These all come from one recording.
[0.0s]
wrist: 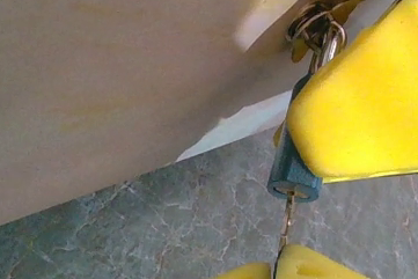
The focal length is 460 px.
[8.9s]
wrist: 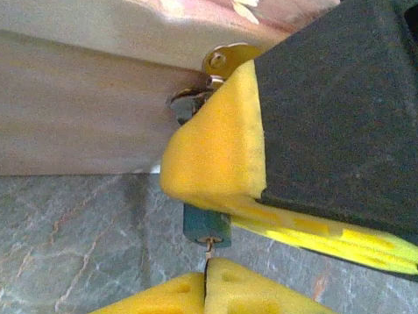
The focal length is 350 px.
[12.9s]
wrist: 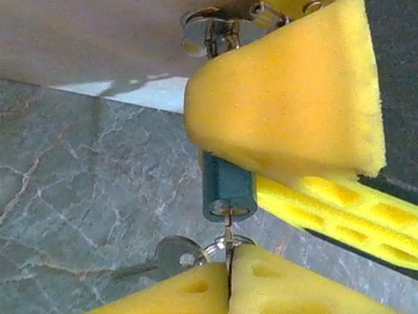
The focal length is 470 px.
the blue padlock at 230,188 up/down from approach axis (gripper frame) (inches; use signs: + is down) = -0.6
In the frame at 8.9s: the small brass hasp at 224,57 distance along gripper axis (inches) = 1.0
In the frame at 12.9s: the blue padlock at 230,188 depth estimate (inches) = 3.7
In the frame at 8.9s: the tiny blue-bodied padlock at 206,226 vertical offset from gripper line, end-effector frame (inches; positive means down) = -0.6
